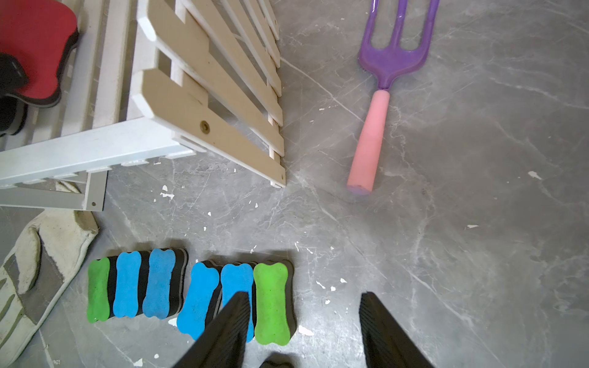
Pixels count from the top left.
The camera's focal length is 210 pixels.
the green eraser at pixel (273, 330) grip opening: 35 millimetres
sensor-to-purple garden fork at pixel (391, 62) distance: 227 millimetres
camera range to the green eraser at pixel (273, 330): 200 millimetres
